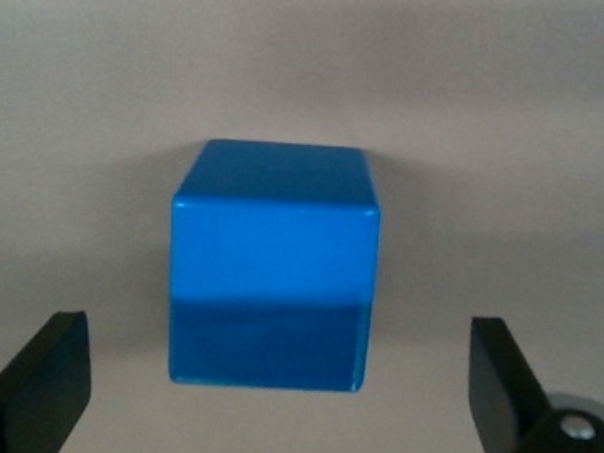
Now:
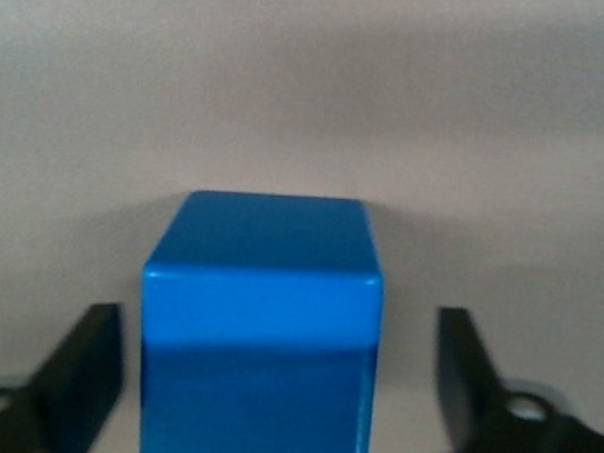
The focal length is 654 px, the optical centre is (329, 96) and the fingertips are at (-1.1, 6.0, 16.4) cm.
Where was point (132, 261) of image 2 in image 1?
[157, 200]
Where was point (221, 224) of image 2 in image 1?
[237, 166]
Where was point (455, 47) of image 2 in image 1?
[447, 12]
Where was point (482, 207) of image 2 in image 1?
[472, 158]
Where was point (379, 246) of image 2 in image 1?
[377, 186]
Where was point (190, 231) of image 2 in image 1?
[211, 171]
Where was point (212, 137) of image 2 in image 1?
[228, 91]
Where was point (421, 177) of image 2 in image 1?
[416, 128]
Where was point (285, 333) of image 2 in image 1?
[295, 257]
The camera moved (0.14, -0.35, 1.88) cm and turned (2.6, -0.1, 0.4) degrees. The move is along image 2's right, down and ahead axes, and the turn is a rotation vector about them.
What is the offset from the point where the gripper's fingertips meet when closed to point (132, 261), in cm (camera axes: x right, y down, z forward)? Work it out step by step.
In image 1: (157, 200)
Lens distortion: small
Without the rotation = (157, 200) rotated by (-2.6, 0.1, -0.4) degrees = (158, 232)
Parallax in y = 232 − 261 = -29 px
Pixels from centre = 232 − 96 = 136 px
Depth = (focal length × move down − pixels from centre × move ahead) / parallax = (654 × (-0.35) − 136 × 1.88) / (-29) = (-228.9 − 255.68) / (-29) = -484.58 / (-29) = 16.7 cm
Right of the camera = (x − centre x) × depth / focal length = (132 − 329) × 16.7 / 654 = -5.0 cm
Down from the camera = (y − centre y) × depth / focal length = (261 − 96) × 16.7 / 654 = 4.2 cm
Offset = (right, down, depth) − fingertips = (-5.0, 4.2, 16.7) − (-1.1, 6.0, 16.4) = (-3.9, -1.8, 0.3) cm
Is that point where the fingertips would close? maybe
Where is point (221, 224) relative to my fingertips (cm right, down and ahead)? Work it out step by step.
In image 1: (237, 166)
Lens distortion: small
Without the rotation = (237, 166) rotated by (-2.6, 0.1, -0.4) degrees = (238, 197)
Parallax in y = 197 − 224 = -27 px
Pixels from centre = 197 − 96 = 101 px
Depth = (focal length × move down − pixels from centre × move ahead) / parallax = (654 × (-0.35) − 101 × 1.88) / (-27) = (-228.9 − 189.88) / (-27) = -418.78 / (-27) = 15.5 cm
Right of the camera = (x − centre x) × depth / focal length = (221 − 329) × 15.5 / 654 = -2.6 cm
Down from the camera = (y − centre y) × depth / focal length = (224 − 96) × 15.5 / 654 = 3.0 cm
Offset = (right, down, depth) − fingertips = (-2.6, 3.0, 15.5) − (-1.1, 6.0, 16.4) = (-1.5, -3.0, -0.9) cm
Is that point where the fingertips would close? no
